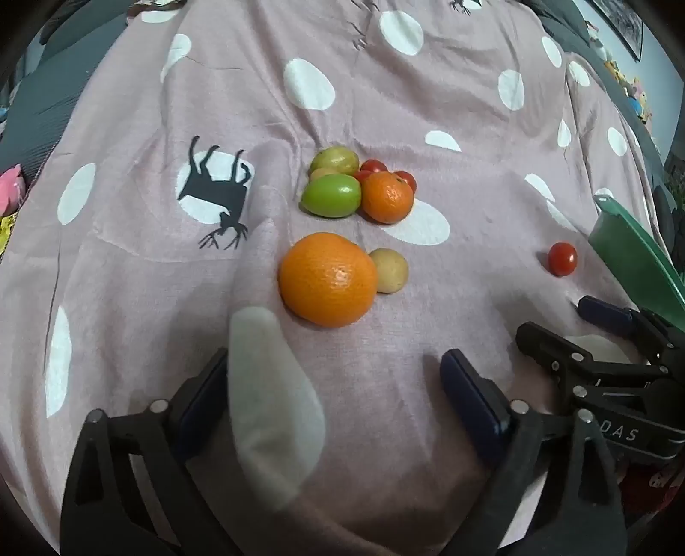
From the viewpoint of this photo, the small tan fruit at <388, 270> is 13.6 cm away.
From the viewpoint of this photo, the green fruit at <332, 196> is 17.9 cm away.
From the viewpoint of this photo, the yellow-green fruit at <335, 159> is 21.5 cm away.
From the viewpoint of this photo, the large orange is 10.3 cm away.
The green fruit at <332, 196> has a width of 4.3 cm.
